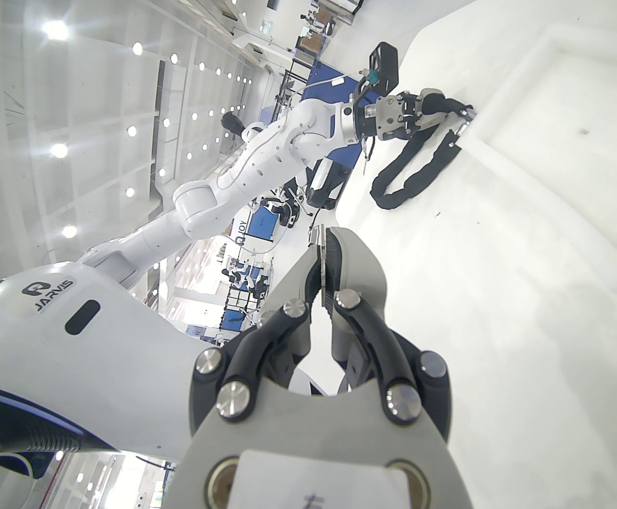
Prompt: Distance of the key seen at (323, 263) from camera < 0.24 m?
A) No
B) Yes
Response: B)

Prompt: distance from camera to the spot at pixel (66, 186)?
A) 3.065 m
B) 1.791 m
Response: A)

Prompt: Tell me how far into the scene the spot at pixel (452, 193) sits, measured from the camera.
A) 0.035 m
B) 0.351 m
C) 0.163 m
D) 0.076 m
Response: B)

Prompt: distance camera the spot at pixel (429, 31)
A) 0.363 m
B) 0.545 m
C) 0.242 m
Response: B)

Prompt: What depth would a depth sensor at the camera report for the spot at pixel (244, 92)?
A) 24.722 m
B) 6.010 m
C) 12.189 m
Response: B)

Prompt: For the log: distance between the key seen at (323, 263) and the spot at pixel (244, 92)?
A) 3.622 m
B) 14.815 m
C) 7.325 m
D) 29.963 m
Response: C)

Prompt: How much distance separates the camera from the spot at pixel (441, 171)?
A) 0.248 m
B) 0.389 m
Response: B)

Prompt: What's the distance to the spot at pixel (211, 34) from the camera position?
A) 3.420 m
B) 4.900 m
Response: B)

